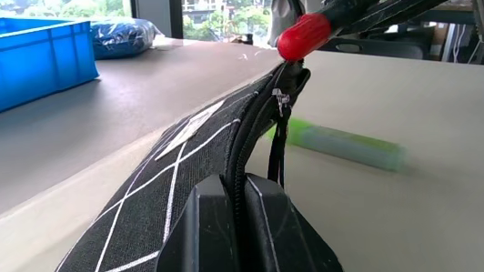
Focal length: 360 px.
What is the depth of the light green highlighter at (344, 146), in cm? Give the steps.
Physical size: about 2.0 cm
Edge pixels: (341, 158), (348, 133)
Apparent size = sqrt((348 - 341)^2 + (158 - 133)^2) = 26 px
Distance from the camera = focal length * physical size / apparent size = 360 * 2.0 / 26 = 27.7 cm
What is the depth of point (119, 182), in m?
0.262
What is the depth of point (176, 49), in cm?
70.9
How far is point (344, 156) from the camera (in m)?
0.284
